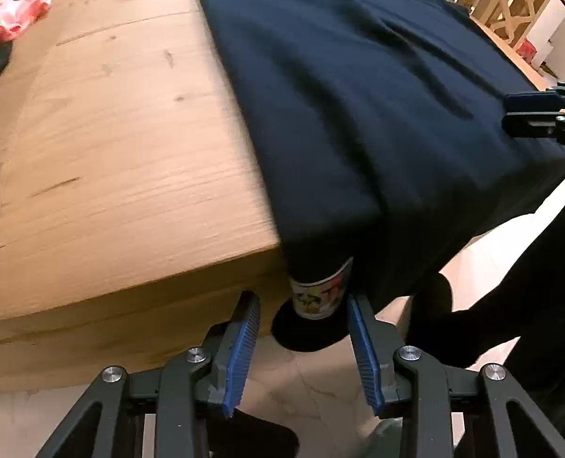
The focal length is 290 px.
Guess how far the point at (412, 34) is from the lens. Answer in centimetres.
19.4 cm
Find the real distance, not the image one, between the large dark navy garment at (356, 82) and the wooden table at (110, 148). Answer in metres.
0.123 m
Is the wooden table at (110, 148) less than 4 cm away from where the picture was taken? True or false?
false
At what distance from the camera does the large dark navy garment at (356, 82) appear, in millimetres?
135 mm
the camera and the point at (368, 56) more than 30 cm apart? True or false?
false
